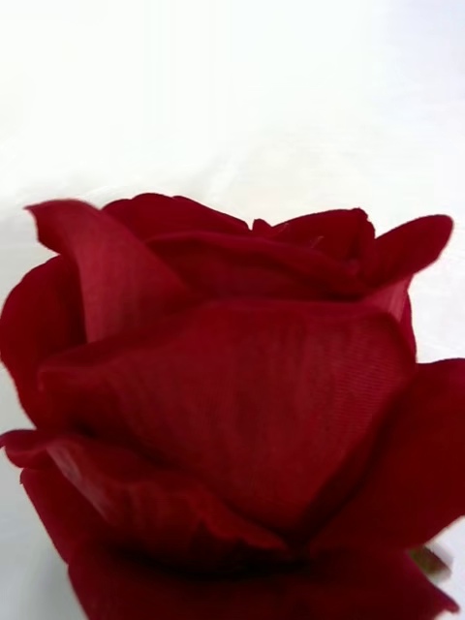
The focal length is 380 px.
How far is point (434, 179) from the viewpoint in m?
0.138

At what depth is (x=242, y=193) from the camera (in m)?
0.122

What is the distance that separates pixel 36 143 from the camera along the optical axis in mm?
106
